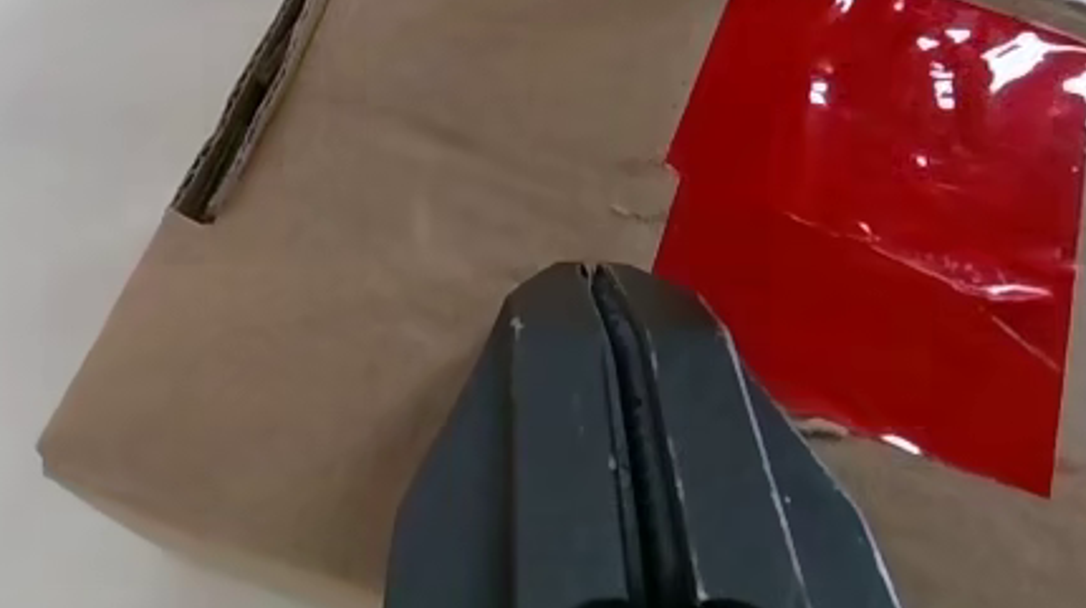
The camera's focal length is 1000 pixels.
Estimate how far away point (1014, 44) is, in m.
0.118
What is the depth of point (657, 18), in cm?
11.6
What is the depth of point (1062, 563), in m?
0.095
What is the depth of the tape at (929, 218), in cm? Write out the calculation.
Actual size ≈ 4.6 cm
Opposite edges: (674, 134), (1077, 268)
Apparent size = sqrt((1077 - 674)^2 + (268 - 134)^2) = 425 px
Distance = focal length * actual size / apparent size = 1000 * 4.6 / 425 = 10.8 cm
